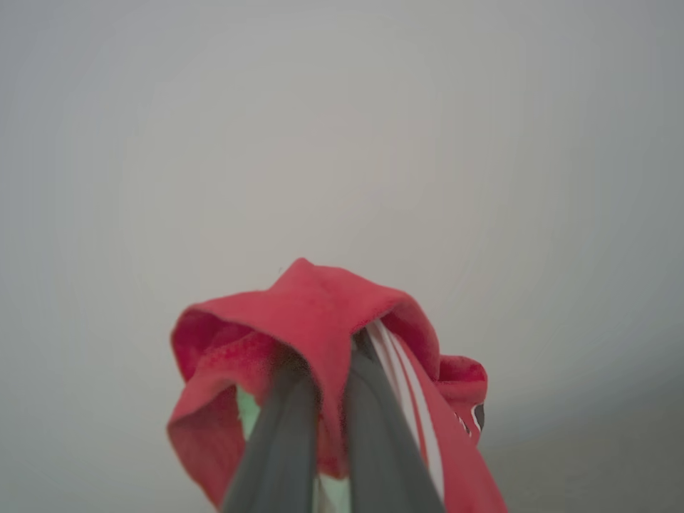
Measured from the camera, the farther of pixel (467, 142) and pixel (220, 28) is pixel (467, 142).
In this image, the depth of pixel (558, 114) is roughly 16.6 inches.
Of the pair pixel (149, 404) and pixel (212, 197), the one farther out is pixel (149, 404).
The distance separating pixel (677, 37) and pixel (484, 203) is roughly 12.7 inches.
